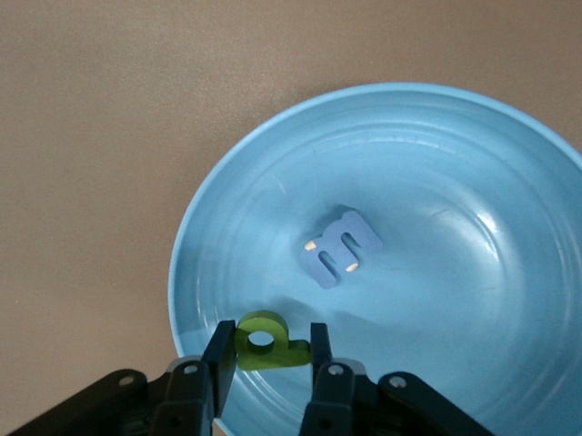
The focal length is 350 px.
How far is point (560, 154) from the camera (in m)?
0.13
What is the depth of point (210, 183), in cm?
15.2
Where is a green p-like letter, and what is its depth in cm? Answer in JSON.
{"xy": [284, 353], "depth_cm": 14.8}
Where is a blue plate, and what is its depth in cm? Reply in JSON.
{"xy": [466, 303], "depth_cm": 17.0}
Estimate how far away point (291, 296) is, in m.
0.18
